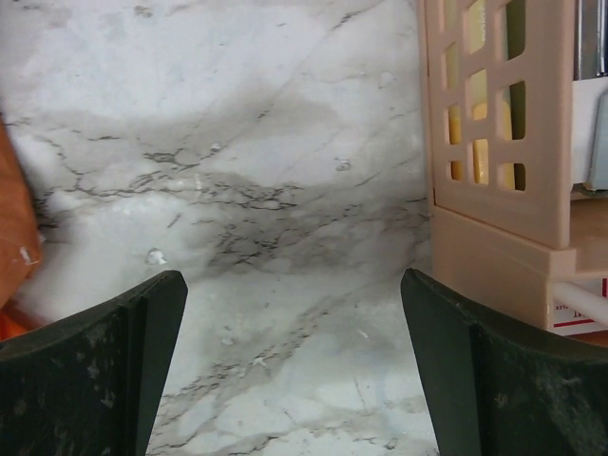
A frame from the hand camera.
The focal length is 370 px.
**Question:** Checking: how far is the point at <197, 214> from my camera right now? No need to be exact.
**Answer:** 17 cm

**Question:** How much farther from the viewer is the point at <160, 218> than the point at <134, 336>? No need to be exact.
**Answer:** 7 cm

**Question:** Is the camera more than 20 cm away from the point at <345, 31>? Return a boolean.
**Answer:** False

